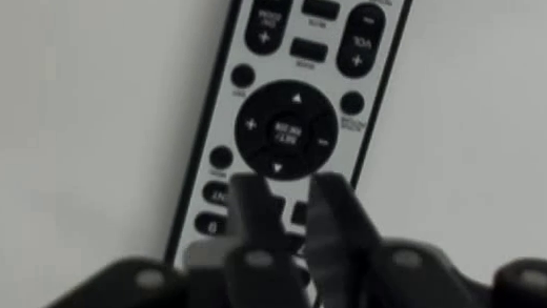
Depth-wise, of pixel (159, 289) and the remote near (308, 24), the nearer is pixel (159, 289).
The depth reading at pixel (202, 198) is 24 cm.
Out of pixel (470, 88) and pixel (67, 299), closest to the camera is pixel (67, 299).
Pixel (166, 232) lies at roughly 26 cm from the camera.
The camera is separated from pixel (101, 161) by 25 cm.
